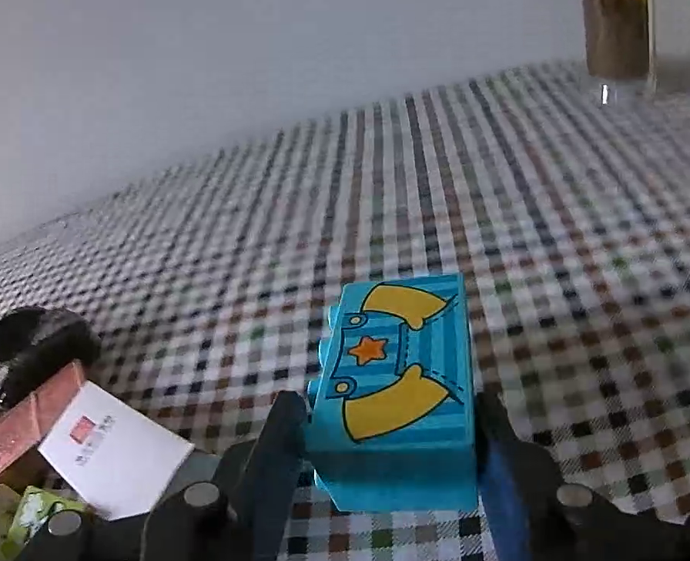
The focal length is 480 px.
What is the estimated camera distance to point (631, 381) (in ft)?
0.448

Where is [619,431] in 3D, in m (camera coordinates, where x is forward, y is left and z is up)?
(0.125, -0.085, -0.048)

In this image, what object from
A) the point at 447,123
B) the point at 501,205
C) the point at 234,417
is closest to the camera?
the point at 234,417

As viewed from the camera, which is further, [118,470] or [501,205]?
[501,205]

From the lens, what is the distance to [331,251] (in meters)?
0.237

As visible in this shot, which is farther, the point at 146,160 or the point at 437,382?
the point at 146,160

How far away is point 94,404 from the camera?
165 millimetres

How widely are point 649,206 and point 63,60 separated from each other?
18.07 inches

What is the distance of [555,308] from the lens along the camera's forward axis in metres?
0.170

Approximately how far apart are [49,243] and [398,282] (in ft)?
1.244

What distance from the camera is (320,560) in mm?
125

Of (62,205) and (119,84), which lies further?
(62,205)

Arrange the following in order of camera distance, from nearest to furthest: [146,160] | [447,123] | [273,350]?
[273,350]
[447,123]
[146,160]

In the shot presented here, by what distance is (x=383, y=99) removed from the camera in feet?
1.239

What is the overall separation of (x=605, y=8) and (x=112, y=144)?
0.428 m

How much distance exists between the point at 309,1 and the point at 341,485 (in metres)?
0.346

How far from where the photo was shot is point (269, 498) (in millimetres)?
84

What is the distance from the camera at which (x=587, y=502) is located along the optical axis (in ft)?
0.222

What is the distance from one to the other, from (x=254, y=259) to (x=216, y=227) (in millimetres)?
56

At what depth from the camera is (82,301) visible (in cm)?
27.9

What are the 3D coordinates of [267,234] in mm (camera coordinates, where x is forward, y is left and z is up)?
(268, 44, 26)

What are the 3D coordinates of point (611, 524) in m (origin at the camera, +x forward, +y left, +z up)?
(0.061, -0.043, -0.040)

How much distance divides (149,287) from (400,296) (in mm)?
185
